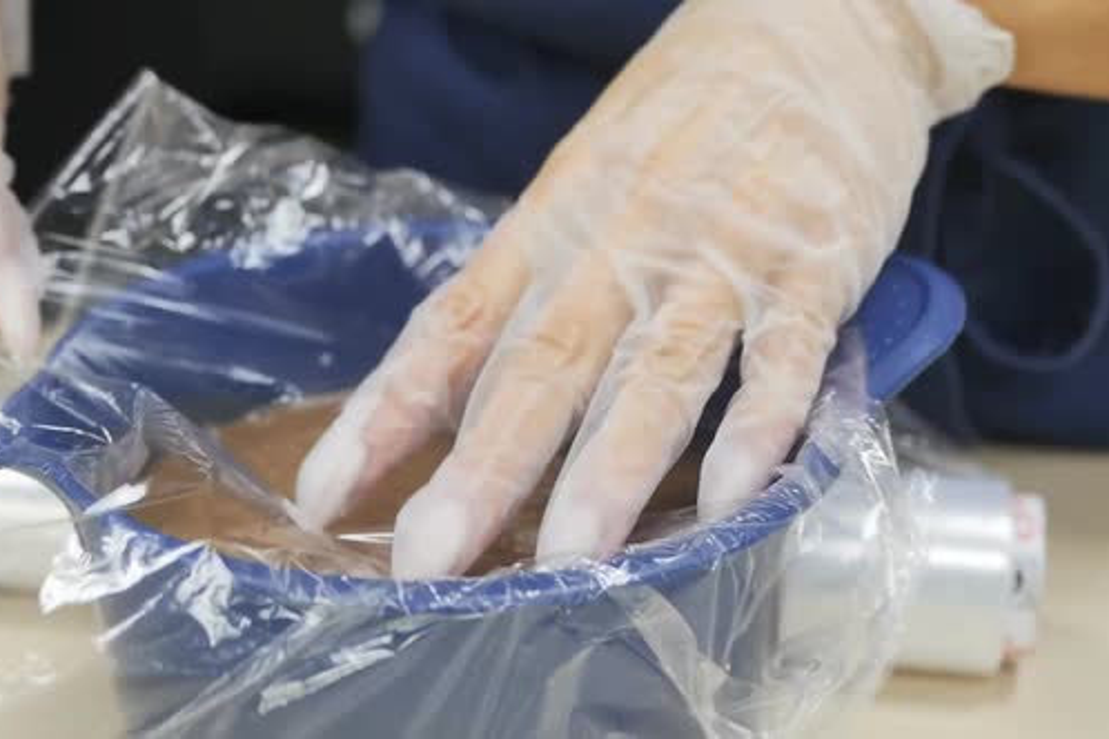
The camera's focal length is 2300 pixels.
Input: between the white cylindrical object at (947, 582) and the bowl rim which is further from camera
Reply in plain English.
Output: Farther: the white cylindrical object
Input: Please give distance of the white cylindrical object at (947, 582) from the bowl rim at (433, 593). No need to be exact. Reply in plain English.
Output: 207 millimetres
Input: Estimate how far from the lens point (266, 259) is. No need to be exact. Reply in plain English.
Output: Estimated at 677 millimetres.
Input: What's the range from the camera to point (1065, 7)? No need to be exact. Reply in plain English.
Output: Its depth is about 653 millimetres.
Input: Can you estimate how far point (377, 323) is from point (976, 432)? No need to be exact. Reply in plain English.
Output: Looks like 217 millimetres.
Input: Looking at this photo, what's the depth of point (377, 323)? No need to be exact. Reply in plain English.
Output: I'd say 702 millimetres.
